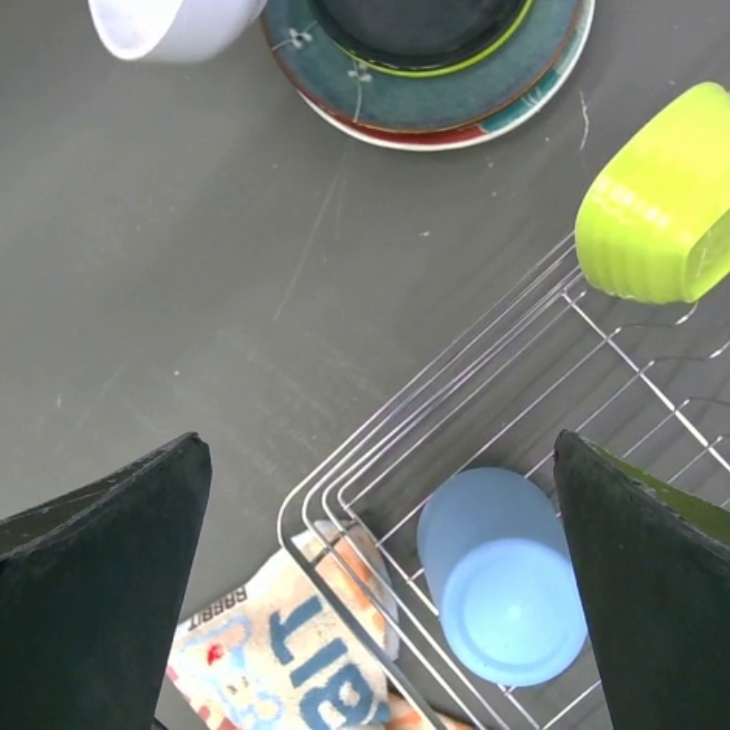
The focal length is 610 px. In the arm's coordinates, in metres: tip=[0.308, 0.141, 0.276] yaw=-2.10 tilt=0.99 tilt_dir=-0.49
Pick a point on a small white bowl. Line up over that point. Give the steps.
Small white bowl: pixel (202, 17)
Going straight down, the gripper lands at: (409, 438)
Error right in the image ≈ -0.083 m
Error up in the image ≈ 0.173 m
Image right, in the arm's axes = (cos(yaw), sin(yaw)) = (cos(-2.10), sin(-2.10)) = (-0.505, -0.863)
Image up, in the arm's axes = (-sin(yaw), cos(yaw)) = (0.863, -0.505)
Move = error right × image right + error up × image up = -0.083 × (-0.505, -0.863) + 0.173 × (0.863, -0.505) = (0.191, -0.016) m
New position = tip + move = (0.308, 0.141) + (0.191, -0.016) = (0.499, 0.125) m
Distance to move = √(0.191² + (-0.016)²) = 0.192 m
Lined up to begin with (within 0.02 m)? 0.192 ≥ 0.02, so no
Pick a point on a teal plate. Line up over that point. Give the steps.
Teal plate: pixel (371, 98)
Going straight down, the gripper lands at: (409, 438)
Error right in the image ≈ -0.026 m
Error up in the image ≈ 0.220 m
Image right, in the arm's axes = (cos(yaw), sin(yaw)) = (cos(-2.10), sin(-2.10)) = (-0.505, -0.863)
Image up, in the arm's axes = (-sin(yaw), cos(yaw)) = (0.863, -0.505)
Move = error right × image right + error up × image up = -0.026 × (-0.505, -0.863) + 0.220 × (0.863, -0.505) = (0.203, -0.089) m
New position = tip + move = (0.308, 0.141) + (0.203, -0.089) = (0.511, 0.052) m
Distance to move = √(0.203² + (-0.089)²) = 0.222 m
Lined up to begin with (within 0.02 m)? 0.222 ≥ 0.02, so no
